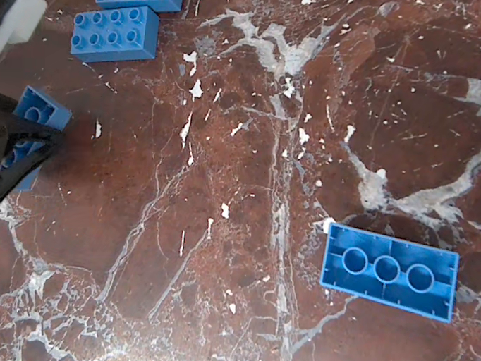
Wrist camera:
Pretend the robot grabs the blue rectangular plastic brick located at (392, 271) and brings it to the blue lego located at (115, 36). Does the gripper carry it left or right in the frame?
left
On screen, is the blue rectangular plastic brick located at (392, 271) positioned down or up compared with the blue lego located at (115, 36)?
down
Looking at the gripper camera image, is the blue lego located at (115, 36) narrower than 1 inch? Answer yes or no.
No.
